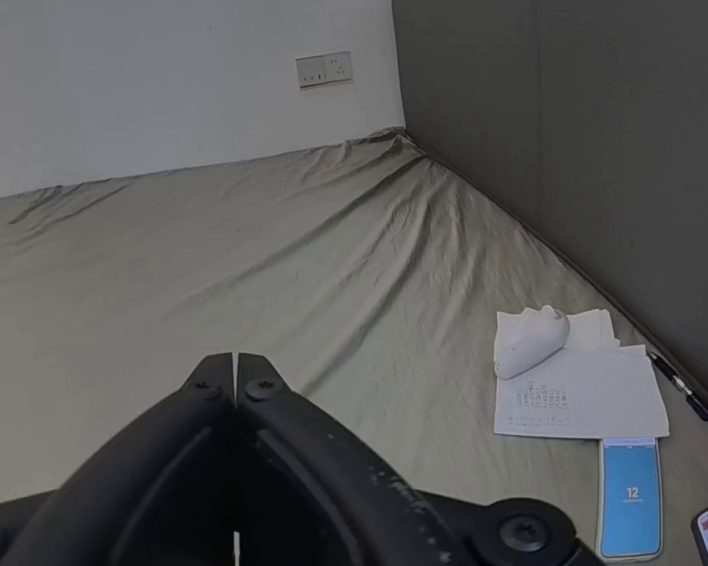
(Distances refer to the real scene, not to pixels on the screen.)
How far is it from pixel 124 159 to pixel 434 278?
108.8 cm

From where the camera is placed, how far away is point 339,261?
0.752 metres

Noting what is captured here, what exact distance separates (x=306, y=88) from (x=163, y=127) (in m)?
0.487

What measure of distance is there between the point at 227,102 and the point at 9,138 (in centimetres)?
81.9

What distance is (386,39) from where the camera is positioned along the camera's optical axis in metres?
1.182

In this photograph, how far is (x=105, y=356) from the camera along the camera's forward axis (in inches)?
21.53

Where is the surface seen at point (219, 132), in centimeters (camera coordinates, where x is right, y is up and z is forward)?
(-42.5, 47.8, 122.0)

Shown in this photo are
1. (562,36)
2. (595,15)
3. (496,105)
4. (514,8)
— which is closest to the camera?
(595,15)

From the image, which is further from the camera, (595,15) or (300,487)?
(595,15)

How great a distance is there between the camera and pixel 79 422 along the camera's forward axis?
0.443 meters

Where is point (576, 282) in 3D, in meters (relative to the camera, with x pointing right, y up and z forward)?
(0.364, -0.018, 0.637)

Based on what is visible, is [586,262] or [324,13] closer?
[586,262]

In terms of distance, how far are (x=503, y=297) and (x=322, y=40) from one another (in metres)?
0.971

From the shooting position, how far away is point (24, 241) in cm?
85.1

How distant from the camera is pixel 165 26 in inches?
38.96

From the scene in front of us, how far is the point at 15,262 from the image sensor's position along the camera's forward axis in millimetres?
763

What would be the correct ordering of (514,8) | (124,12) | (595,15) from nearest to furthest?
(595,15), (514,8), (124,12)

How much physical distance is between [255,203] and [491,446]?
763 mm

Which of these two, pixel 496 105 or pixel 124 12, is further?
pixel 124 12

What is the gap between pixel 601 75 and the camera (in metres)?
0.456

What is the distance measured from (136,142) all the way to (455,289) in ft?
3.604

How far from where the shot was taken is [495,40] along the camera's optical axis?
0.659 meters

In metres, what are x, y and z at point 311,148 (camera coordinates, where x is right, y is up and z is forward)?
(-0.134, 0.442, 1.319)
